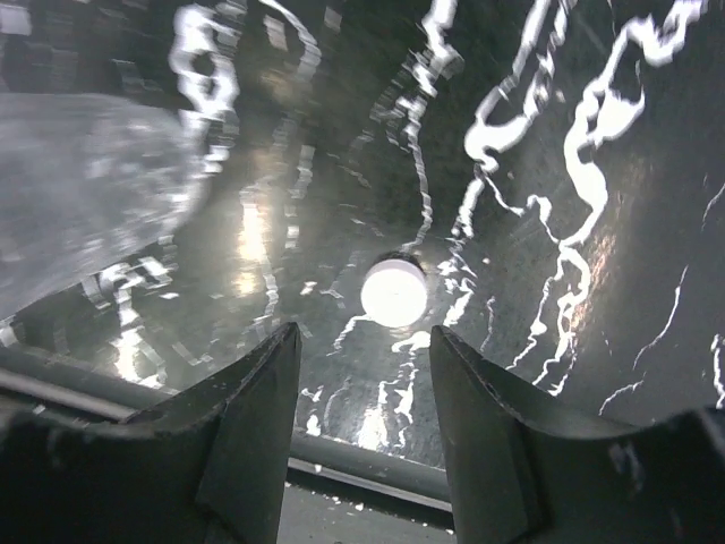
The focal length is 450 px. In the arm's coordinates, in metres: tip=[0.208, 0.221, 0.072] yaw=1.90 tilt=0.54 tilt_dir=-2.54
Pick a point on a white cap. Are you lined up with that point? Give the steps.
White cap: pixel (393, 295)
Going straight down, the gripper lands at: (383, 273)
Error right in the image: about 0.005 m
Error up in the image: about -0.010 m
Image right, in the arm's axes = (cos(yaw), sin(yaw)) = (cos(1.90), sin(1.90)) = (-0.323, 0.946)
Image up, in the arm's axes = (-sin(yaw), cos(yaw)) = (-0.946, -0.323)
Move = error right * image right + error up * image up = 0.005 * (-0.323, 0.946) + (-0.010) * (-0.946, -0.323) = (0.008, 0.008) m
New position = tip + move = (0.208, 0.221) + (0.008, 0.008) = (0.216, 0.229) m
Distance to move = sqrt(0.008^2 + 0.008^2) = 0.011 m
Lined up (within 0.02 m)? 0.011 < 0.02, so yes
